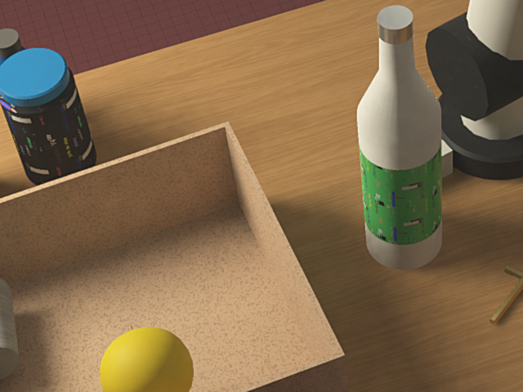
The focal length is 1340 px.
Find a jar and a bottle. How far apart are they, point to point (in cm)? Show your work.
Jar: pixel (45, 115), depth ~ 135.7 cm
Bottle: pixel (400, 152), depth ~ 119.8 cm
Difference in the image plane ~ 34.5 cm
Depth difference = 135.7 - 119.8 = 15.9 cm
Total distance = sqrt(difference in the image plane**2 + depth difference**2) = sqrt(34.5**2 + 15.9**2) = 38.0 cm
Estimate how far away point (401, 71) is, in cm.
115.3
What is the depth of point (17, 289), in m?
1.36
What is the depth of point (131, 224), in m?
1.37
